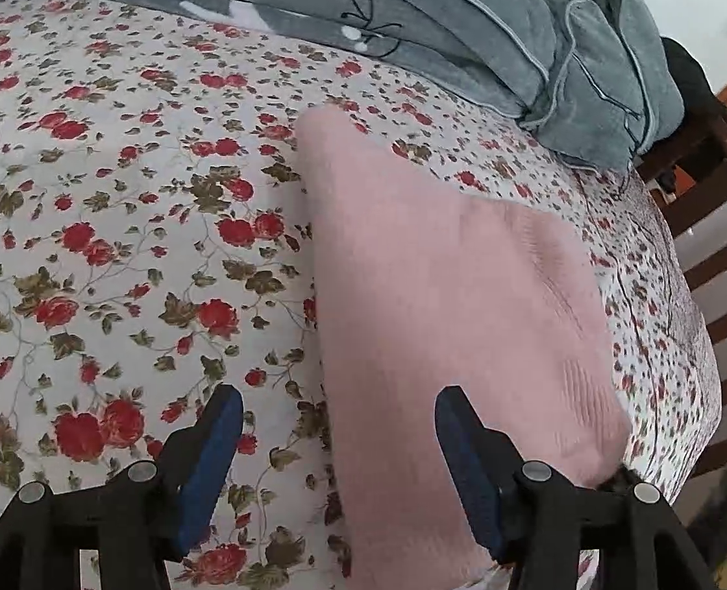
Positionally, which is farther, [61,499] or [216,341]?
[216,341]

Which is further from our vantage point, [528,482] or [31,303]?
[31,303]

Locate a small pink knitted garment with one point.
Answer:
(450, 308)

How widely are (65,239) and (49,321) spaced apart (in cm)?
4.8

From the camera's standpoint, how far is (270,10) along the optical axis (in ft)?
1.097

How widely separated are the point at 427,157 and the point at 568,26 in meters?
0.356

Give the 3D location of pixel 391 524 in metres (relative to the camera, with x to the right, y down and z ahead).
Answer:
(0.013, 0.096, 0.148)

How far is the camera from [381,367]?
0.561ft

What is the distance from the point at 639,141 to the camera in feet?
1.631

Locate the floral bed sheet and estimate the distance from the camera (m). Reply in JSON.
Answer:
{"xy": [41, 229], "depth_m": 0.160}

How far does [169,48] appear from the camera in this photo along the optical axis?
0.278 m

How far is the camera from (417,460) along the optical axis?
0.503 feet

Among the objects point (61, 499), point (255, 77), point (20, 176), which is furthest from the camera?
point (255, 77)

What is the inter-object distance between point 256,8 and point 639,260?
2.141 ft

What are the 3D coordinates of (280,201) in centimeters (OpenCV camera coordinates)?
(-5.4, -6.1, 25.1)

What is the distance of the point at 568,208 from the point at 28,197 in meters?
0.574

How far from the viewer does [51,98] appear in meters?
0.198

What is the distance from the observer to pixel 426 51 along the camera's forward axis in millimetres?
424

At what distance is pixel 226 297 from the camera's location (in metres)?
0.198
